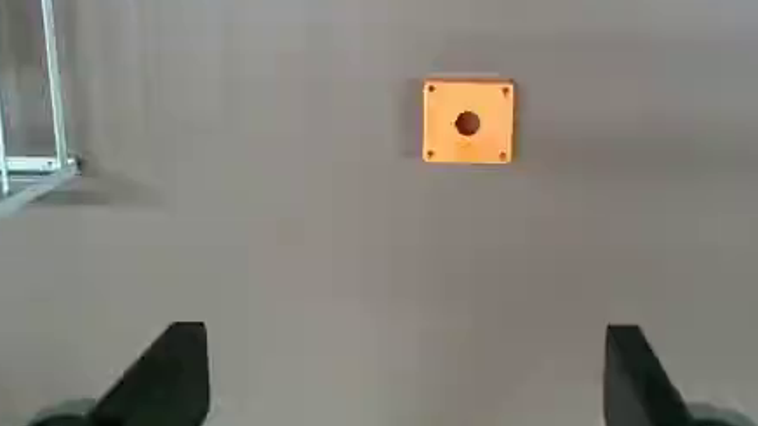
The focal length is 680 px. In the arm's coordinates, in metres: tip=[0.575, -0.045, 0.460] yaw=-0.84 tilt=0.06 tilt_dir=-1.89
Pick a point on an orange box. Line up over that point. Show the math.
Orange box: pixel (468, 113)
Going straight down, the gripper lands at: (430, 86)
Gap right in the picture ≈ 0.033 m
Gap up in the picture ≈ -0.025 m
Picture right, in the arm's axes = (cos(yaw), sin(yaw)) = (cos(-0.84), sin(-0.84)) = (0.667, -0.745)
Picture up, in the arm's axes = (-sin(yaw), cos(yaw)) = (0.745, 0.667)
Move = gap right × picture right + gap up × picture up = 0.033 × (0.667, -0.745) + (-0.025) × (0.745, 0.667) = (0.003, -0.041) m
Target = tip + move = (0.575, -0.045) + (0.003, -0.041) = (0.578, -0.086) m
Distance to move = √(0.003² + (-0.041)²) = 0.041 m
Already lined up (within 0.02 m)? 0.041 ≥ 0.02, so no
